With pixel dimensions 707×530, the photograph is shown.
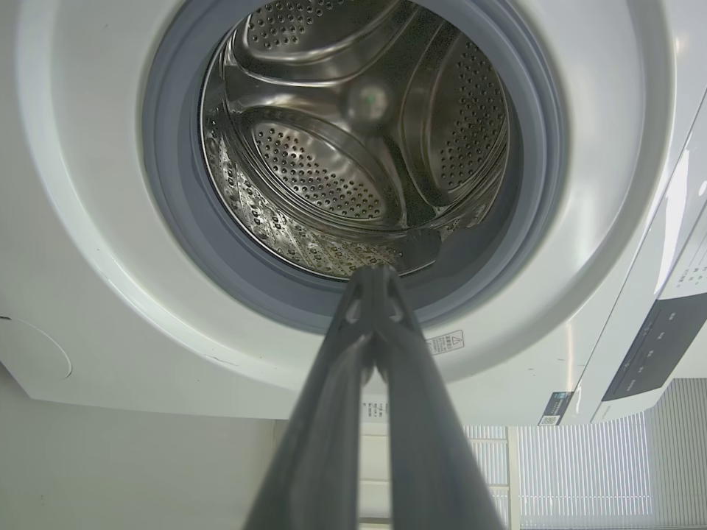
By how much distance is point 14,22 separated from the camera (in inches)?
9.61

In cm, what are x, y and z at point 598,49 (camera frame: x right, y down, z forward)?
(16.8, -14.9, 23.0)

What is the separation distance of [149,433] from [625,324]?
905mm

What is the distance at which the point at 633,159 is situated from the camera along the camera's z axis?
26.1cm

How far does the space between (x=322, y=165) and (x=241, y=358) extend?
16.47 inches

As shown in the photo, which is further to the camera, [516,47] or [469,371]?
[469,371]

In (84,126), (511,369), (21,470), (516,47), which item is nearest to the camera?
(516,47)

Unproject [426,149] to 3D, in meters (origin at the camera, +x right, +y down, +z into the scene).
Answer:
(0.135, -0.215, 0.667)

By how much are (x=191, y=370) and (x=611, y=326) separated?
45.1 centimetres

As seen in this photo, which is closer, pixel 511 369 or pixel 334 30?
pixel 511 369

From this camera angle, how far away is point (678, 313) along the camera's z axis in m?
0.333

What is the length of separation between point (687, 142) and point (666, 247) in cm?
9.4

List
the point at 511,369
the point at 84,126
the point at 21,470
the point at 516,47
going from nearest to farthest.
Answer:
the point at 516,47 < the point at 84,126 < the point at 511,369 < the point at 21,470

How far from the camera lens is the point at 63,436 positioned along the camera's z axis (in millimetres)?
602

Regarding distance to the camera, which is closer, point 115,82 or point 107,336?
point 115,82

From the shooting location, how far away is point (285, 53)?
23.79 inches

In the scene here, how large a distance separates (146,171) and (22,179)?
10.1cm

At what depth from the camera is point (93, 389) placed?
47.5cm

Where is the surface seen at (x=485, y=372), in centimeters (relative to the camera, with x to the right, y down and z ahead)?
(14.3, 11.8, 38.6)

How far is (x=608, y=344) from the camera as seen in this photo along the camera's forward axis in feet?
1.163

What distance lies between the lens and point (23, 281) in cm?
37.8

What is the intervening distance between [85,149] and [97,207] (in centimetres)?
5.5

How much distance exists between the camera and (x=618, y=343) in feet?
1.159
